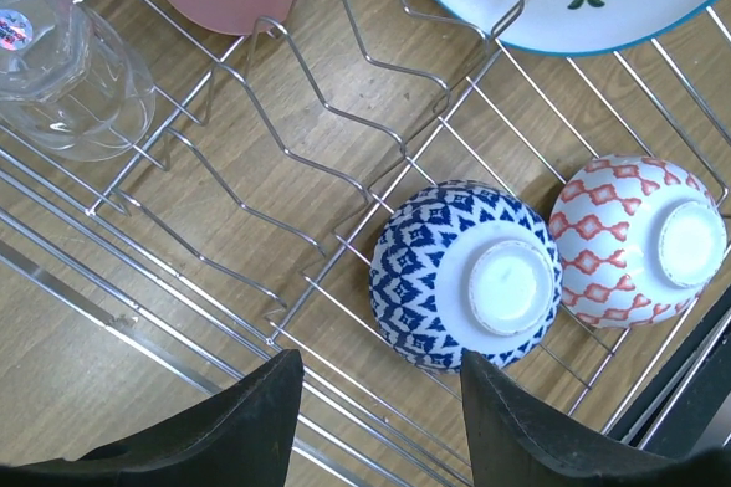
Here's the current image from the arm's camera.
If the dish rack located at <410, 467> were picked up and set down at the pink cup, it would have traveled across the image to the left.
Horizontal move in the image needed to bring the pink-patterned bowl located at <637, 225> to the pink cup: left.
the on-screen vertical direction for getting the pink-patterned bowl located at <637, 225> to the pink cup is up
